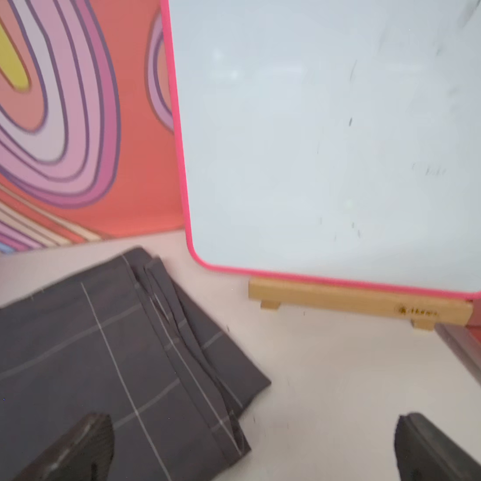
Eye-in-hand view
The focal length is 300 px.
Q: how far to strafe and how far to raise or lower to aim at the whiteboard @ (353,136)
A: 0.066 m right, then 0.069 m up.
Q: how far sideways is the checked folded pillowcase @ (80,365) from the tool tip
A: 0.165 m left.
Q: how far ahead of the gripper tips is the checked folded pillowcase along its axis
A: 0.134 m.
Q: Distance from the jaw tips to the whiteboard along the approach axis?
A: 0.174 m.
